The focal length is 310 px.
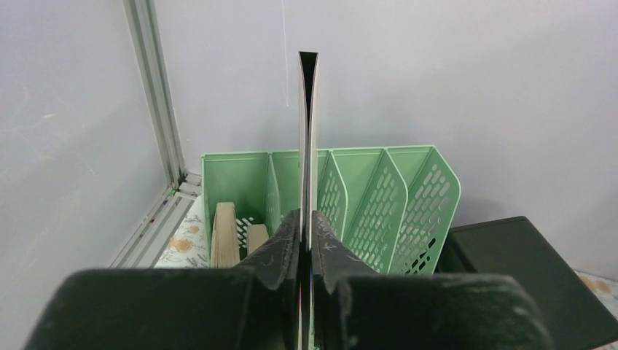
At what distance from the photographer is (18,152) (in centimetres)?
34.9

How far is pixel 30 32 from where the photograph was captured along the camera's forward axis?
0.328m

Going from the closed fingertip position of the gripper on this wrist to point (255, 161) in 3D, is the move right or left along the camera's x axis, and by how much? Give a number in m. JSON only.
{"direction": "left", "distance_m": 0.067}

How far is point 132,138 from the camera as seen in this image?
1.780 feet

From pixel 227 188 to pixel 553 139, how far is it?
1.652 ft

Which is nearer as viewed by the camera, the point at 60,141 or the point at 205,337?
the point at 205,337

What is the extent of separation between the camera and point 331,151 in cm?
41.3

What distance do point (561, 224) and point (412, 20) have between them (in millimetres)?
502

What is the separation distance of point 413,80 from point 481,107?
0.114 m

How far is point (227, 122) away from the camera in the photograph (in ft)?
1.966

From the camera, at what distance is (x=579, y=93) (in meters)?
0.433

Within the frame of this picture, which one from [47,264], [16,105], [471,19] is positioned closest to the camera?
[16,105]

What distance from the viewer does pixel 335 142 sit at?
1.896 ft

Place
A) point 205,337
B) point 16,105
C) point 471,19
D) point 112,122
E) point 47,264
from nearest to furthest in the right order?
point 205,337, point 16,105, point 471,19, point 47,264, point 112,122

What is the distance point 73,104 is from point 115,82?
3.28 inches

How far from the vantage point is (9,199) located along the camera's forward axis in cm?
35.2

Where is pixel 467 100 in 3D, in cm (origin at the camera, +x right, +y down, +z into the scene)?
(23.8, -11.7, 47.2)

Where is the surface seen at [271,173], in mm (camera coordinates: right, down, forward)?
(-47, -5, 378)

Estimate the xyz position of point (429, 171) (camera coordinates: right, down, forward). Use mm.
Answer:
(178, -10, 467)

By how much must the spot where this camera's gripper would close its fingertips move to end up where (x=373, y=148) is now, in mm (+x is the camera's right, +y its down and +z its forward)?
(89, -60, 282)

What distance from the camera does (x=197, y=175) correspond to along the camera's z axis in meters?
0.724

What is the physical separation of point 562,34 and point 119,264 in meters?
0.775

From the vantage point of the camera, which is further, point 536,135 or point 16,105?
point 536,135

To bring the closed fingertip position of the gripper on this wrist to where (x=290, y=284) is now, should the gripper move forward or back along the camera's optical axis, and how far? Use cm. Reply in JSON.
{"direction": "back", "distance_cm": 8.1}

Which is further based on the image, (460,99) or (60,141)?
(460,99)

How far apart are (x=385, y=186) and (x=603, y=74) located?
12.62 inches

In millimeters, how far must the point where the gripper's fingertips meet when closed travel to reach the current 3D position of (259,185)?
286
